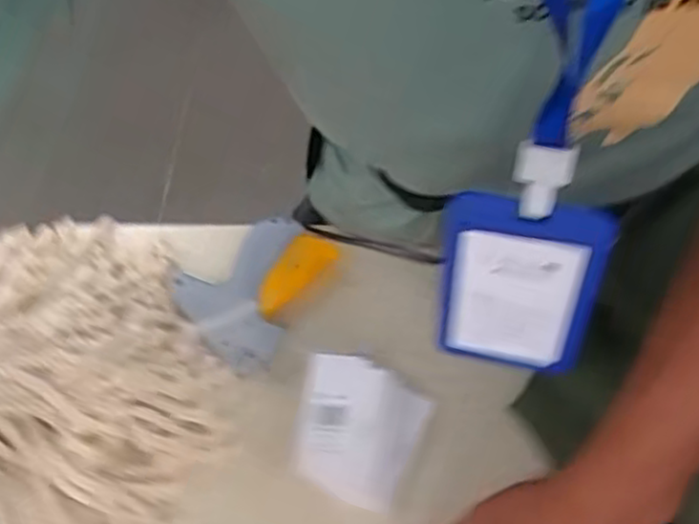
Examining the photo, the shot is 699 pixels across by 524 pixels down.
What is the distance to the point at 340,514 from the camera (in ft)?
1.502

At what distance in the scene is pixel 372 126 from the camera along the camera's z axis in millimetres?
361

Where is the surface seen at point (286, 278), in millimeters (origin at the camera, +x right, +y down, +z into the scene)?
(-46, 12, 538)

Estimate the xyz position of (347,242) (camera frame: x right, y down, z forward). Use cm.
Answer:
(-0.2, -1.5, 56.3)

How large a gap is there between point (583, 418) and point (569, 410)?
1.0 cm

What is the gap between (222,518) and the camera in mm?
449

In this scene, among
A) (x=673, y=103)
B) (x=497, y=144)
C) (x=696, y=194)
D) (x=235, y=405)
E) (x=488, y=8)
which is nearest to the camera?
(x=488, y=8)

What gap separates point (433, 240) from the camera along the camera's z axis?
1.771 ft

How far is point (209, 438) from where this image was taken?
46.6 cm

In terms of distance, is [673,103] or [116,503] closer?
[673,103]

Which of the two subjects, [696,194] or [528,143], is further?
[696,194]

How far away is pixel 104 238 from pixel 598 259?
0.382 m

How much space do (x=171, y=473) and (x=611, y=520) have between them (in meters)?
0.257

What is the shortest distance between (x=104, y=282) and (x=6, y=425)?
11.8cm

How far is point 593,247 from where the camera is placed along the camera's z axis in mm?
307

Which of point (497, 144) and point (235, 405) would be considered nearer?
point (497, 144)

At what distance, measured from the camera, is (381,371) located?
0.476 m

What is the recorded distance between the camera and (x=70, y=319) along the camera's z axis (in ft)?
1.591

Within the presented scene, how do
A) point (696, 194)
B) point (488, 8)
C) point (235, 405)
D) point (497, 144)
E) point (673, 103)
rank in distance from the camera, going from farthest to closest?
1. point (235, 405)
2. point (696, 194)
3. point (497, 144)
4. point (673, 103)
5. point (488, 8)

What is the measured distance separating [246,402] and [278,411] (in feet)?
0.071

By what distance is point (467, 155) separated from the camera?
1.195ft

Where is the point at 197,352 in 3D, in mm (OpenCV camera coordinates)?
(-105, 62, 503)

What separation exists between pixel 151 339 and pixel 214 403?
0.062m
